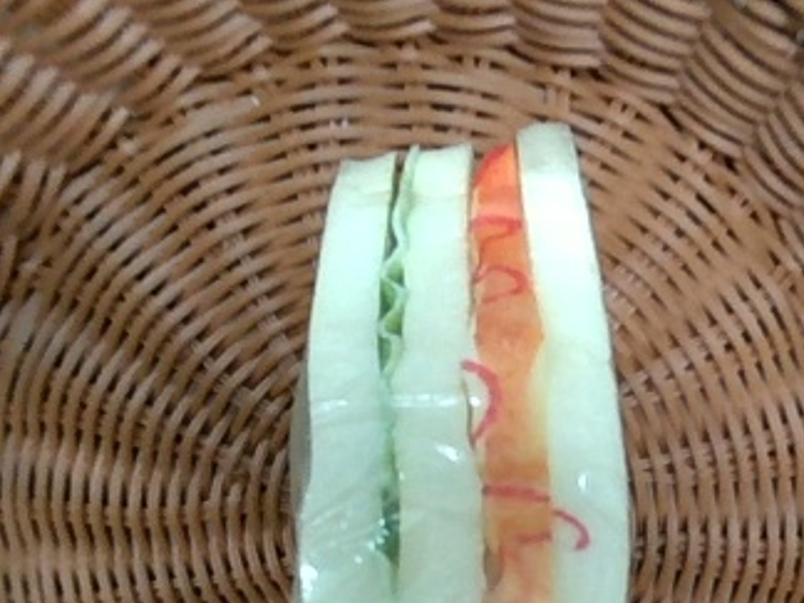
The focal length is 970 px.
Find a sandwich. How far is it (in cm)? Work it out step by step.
Location: (460, 557)
Edges: (299, 575), (629, 575)
Apparent size = 629 - 299 = 330 px
Actual size ≈ 4.9 cm
Distance = focal length · actual size / apparent size = 970 · 4.9 / 330 = 14.4 cm
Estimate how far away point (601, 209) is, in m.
0.217
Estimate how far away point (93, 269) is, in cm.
22.2
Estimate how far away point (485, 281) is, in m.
0.157
